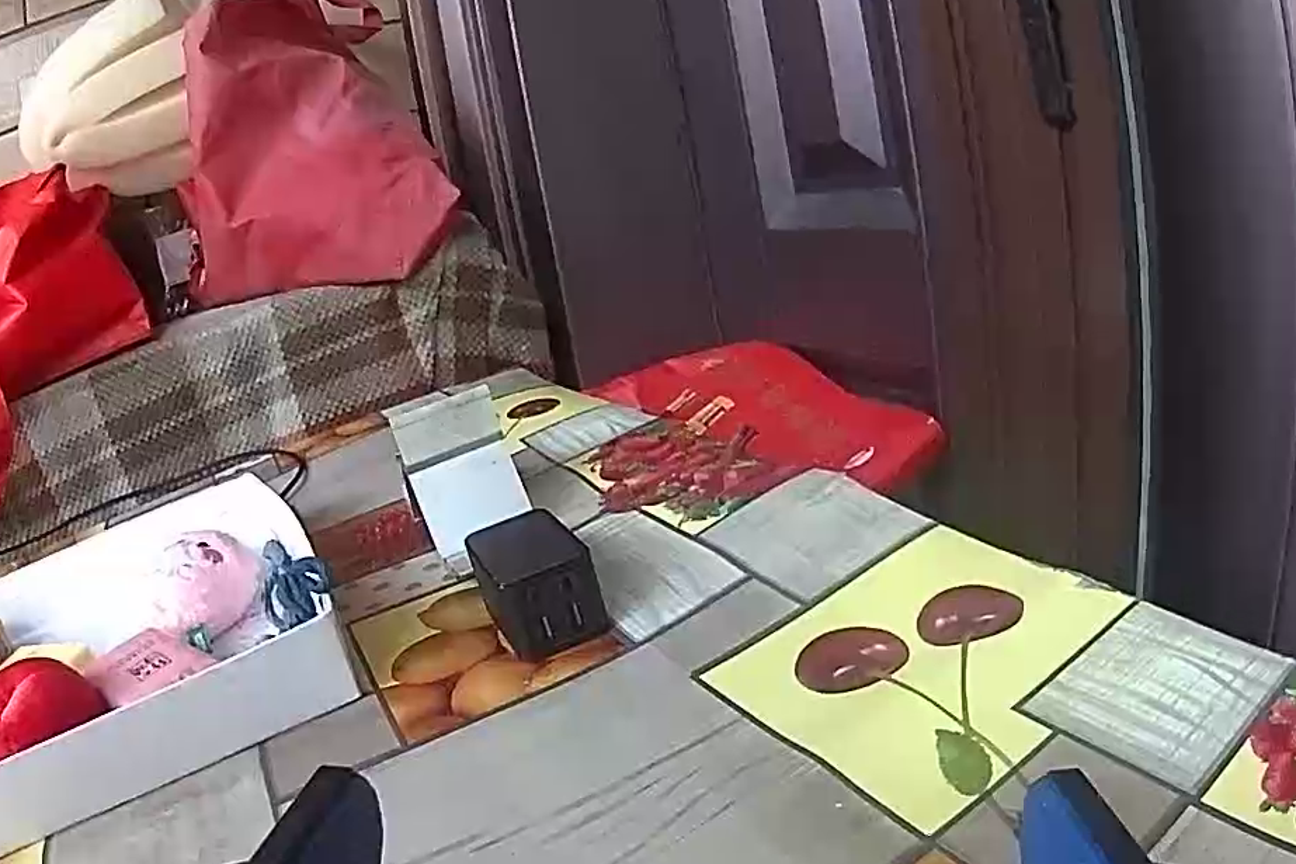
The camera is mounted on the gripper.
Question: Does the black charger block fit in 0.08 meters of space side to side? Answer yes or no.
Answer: yes

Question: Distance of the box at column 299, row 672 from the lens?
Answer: around 0.311 meters

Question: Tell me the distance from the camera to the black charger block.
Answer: around 0.333 meters

